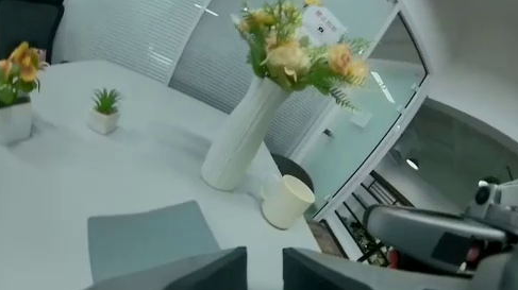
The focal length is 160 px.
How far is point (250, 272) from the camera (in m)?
0.214
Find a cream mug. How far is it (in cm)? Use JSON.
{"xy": [285, 195], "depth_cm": 30.7}
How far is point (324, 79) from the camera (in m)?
0.213
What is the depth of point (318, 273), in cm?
6.7
